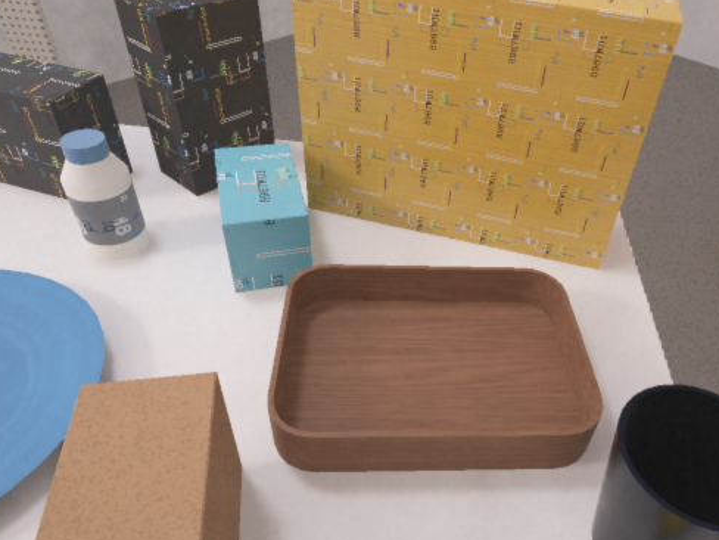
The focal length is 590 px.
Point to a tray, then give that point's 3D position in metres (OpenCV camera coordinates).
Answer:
[430,371], at (0.052, 0.071, 0.409)

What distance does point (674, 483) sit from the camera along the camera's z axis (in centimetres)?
31.0

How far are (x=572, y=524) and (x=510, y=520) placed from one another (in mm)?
36

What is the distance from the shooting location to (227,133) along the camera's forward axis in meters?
0.572

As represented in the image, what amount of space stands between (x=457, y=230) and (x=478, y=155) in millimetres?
78

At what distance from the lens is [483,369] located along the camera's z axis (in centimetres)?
40.9

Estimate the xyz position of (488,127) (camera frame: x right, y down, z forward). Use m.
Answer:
(0.102, -0.111, 0.453)

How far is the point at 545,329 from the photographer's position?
1.436 feet

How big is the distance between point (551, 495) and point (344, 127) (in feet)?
1.071

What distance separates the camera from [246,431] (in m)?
0.380

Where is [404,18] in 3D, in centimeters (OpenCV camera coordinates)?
(3.4, -18.0, 42.7)

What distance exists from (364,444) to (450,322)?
14.2cm

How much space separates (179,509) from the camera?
0.810 feet

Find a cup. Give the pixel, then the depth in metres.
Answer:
(693, 475), 0.299 metres

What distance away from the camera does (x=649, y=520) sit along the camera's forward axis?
245 millimetres

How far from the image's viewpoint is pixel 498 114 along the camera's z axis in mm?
443

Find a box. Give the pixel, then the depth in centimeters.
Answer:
(5,112), 53.6 centimeters
